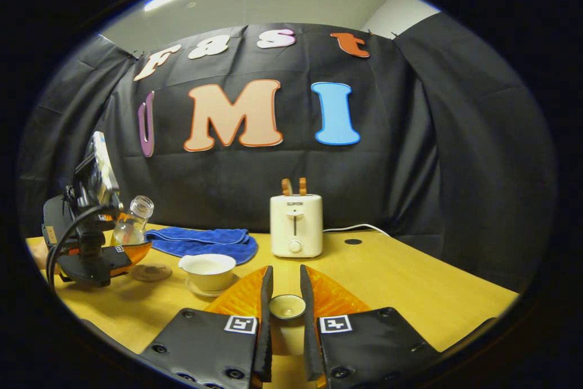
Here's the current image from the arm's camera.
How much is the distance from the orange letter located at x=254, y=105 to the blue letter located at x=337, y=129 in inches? 13.4 inches
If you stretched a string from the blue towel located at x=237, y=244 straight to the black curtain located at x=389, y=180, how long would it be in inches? 23.9 inches
